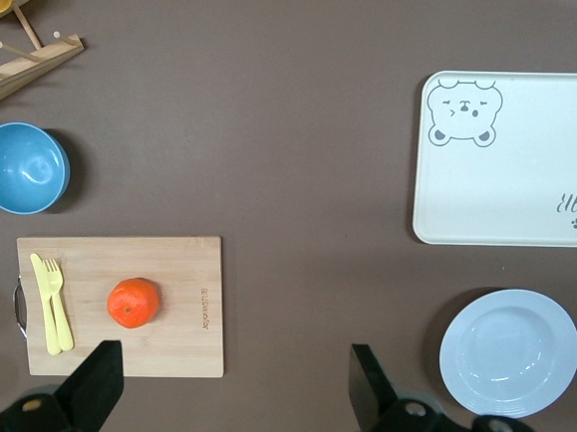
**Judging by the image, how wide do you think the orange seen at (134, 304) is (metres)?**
My estimate is 0.079m.

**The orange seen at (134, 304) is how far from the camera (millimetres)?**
That's 576mm.

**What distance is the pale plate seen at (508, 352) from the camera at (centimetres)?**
Looks like 63.8cm.

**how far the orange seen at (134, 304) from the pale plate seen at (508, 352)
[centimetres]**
I'd say 61.3cm.

